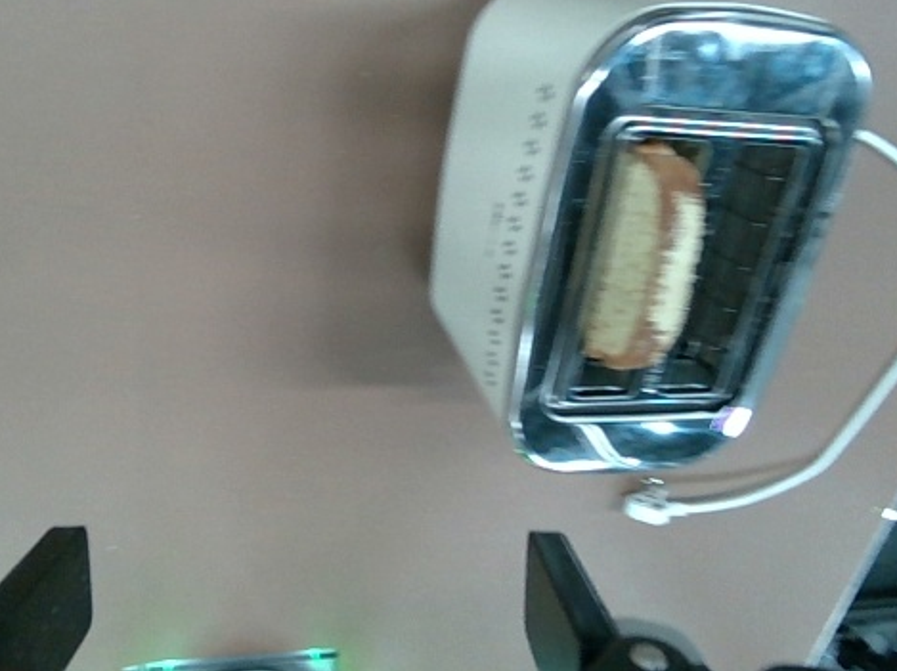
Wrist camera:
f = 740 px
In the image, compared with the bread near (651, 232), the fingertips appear lower.
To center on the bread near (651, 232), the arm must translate right.
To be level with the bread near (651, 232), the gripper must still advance 16.2 centimeters.
